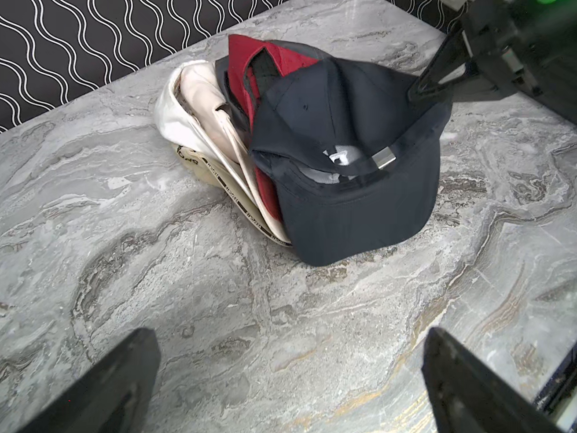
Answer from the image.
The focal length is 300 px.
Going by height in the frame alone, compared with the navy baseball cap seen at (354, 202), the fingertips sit lower.
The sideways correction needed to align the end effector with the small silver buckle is 9 cm to the right.
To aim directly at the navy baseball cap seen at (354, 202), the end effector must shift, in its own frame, down.
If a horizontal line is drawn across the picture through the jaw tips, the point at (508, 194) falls above it.
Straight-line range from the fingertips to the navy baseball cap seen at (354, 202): 20 cm.
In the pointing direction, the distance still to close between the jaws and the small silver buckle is 20 cm.
